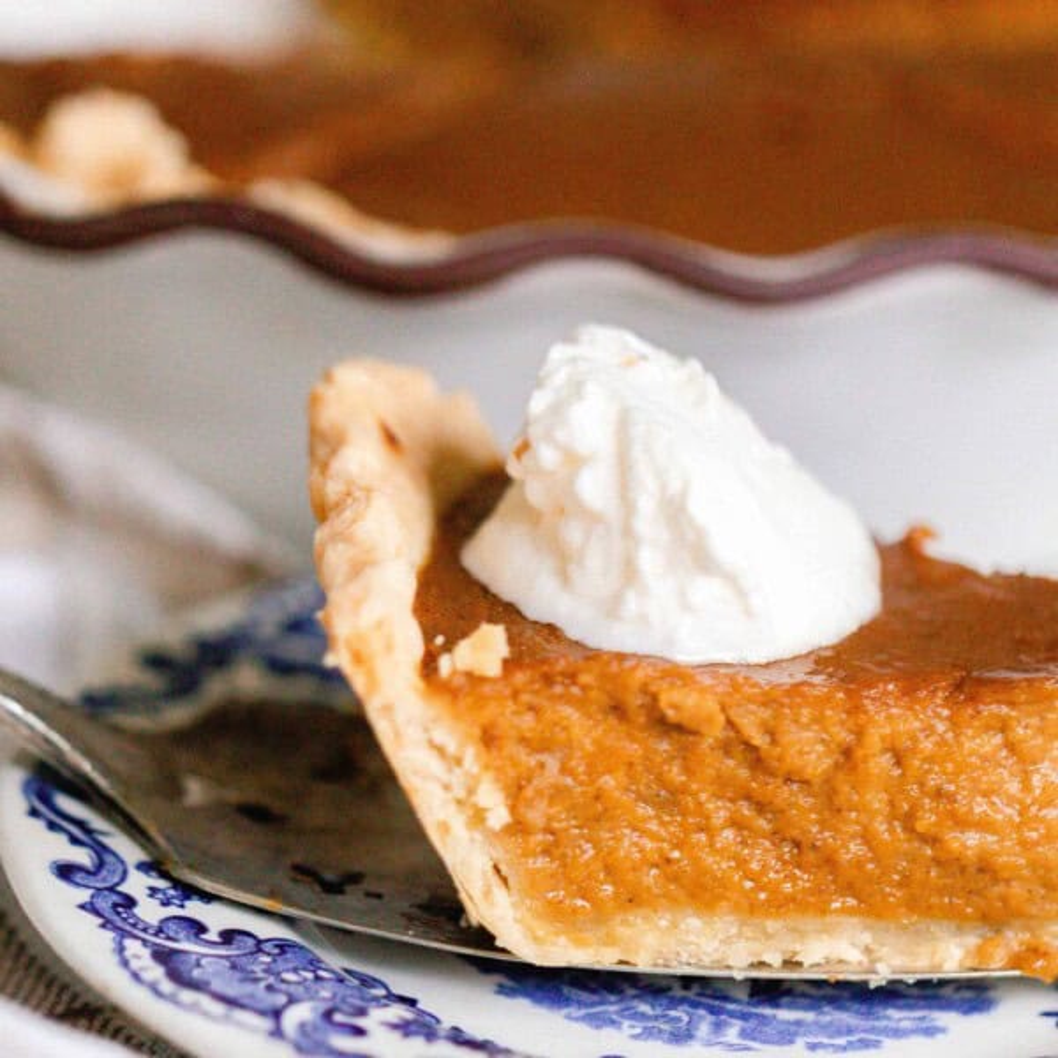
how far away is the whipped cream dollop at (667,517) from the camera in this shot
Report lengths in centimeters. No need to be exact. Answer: approximately 23 cm
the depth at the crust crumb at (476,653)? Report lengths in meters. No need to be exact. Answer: approximately 0.22 m
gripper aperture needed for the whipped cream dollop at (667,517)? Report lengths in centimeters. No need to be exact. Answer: approximately 4 cm
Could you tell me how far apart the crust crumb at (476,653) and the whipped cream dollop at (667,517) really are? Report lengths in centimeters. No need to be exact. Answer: approximately 2 cm
